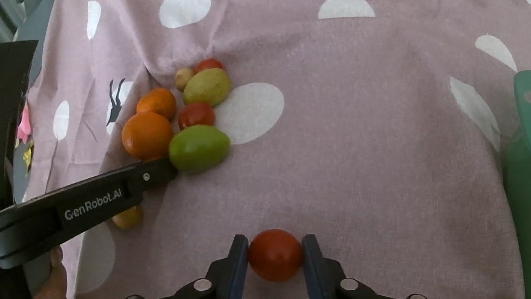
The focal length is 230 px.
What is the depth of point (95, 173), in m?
0.20
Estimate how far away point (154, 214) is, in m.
0.16
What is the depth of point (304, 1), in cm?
21.0
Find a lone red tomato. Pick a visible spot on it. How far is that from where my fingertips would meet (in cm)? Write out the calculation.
Where the fingertips would meet: at (276, 245), depth ≈ 12.9 cm
Lone red tomato: at (275, 254), depth ≈ 10.1 cm
Forward = object depth - fingertip depth = 10.1 - 12.9 = -2.8 cm
Right of the fingertips ≈ -0.1 cm
Down from the fingertips ≈ -0.3 cm
Distance = sqrt(forward^2 + right^2 + down^2) = sqrt((-2.8)^2 + (-0.1)^2 + (-0.3)^2) = 2.8 cm
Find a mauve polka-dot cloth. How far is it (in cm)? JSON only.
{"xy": [352, 111], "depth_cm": 15.7}
